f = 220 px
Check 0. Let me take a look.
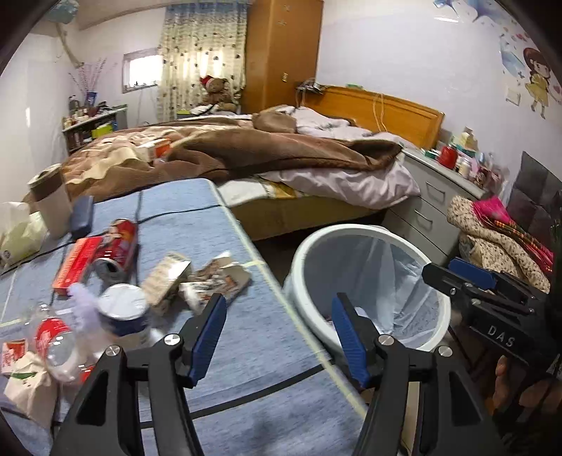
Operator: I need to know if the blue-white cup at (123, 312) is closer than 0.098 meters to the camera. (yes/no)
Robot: no
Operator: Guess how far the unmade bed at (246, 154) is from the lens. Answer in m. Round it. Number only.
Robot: 0.67
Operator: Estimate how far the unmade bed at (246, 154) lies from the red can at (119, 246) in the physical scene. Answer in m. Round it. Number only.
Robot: 0.55
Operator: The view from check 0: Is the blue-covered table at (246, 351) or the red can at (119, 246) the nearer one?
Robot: blue-covered table
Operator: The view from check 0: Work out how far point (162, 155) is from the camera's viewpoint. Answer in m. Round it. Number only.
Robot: 0.70
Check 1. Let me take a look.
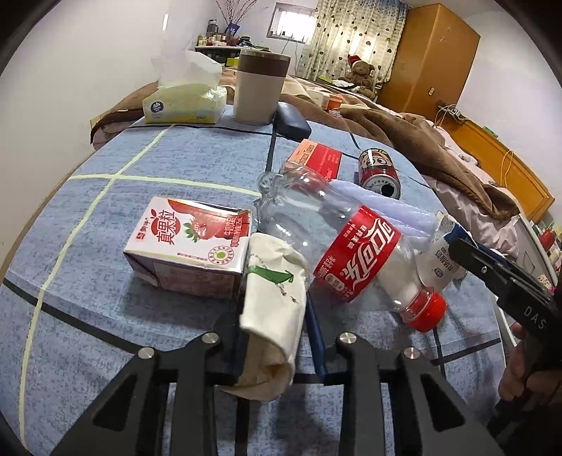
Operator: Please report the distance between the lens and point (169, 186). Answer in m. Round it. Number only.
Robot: 0.18
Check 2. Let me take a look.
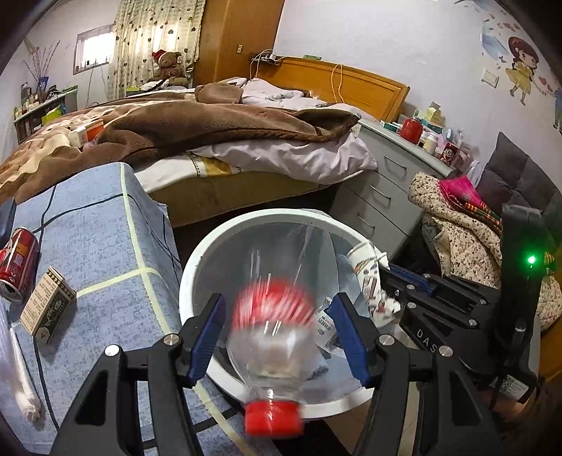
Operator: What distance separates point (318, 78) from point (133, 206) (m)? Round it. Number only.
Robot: 1.45
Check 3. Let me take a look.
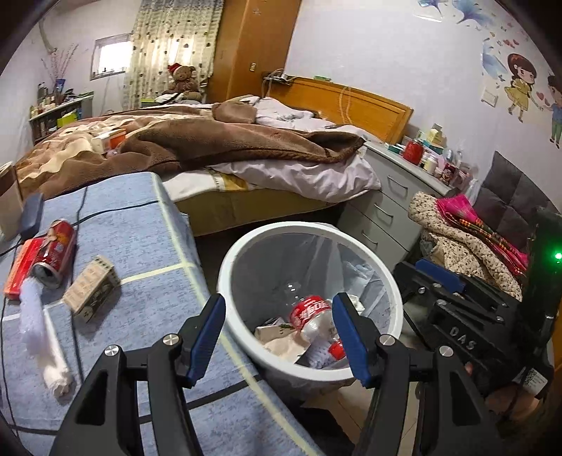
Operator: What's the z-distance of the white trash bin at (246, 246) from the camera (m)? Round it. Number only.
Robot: 0.28
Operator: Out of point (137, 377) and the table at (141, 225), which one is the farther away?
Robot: table at (141, 225)
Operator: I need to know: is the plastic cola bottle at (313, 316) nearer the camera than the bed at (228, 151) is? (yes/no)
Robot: yes
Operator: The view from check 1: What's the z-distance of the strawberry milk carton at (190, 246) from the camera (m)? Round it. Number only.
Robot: 0.11
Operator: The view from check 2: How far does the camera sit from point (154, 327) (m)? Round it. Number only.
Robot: 0.15
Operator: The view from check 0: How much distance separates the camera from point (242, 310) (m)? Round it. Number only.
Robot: 0.22
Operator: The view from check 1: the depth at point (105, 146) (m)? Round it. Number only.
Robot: 0.22
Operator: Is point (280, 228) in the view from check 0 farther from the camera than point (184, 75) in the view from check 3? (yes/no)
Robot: no
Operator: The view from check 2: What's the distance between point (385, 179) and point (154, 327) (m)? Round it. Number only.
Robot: 0.81
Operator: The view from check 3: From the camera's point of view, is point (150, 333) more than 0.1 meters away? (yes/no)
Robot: yes
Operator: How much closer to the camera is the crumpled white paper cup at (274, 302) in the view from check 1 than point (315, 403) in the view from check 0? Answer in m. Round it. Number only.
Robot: 0.06
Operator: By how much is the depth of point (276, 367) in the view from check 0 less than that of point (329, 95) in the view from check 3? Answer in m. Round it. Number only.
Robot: 1.07
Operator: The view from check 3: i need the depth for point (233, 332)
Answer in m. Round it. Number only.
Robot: 0.19
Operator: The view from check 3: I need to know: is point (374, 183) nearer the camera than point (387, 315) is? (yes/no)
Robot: no
